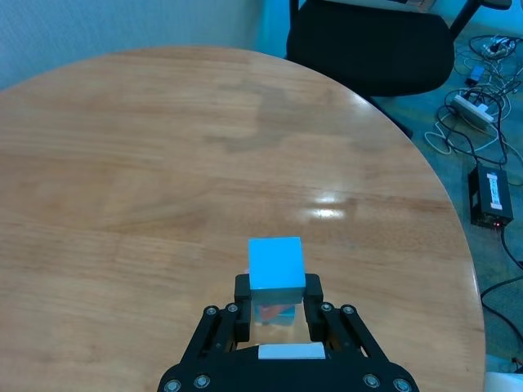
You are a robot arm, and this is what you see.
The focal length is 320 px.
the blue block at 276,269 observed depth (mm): 167
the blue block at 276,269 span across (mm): 28
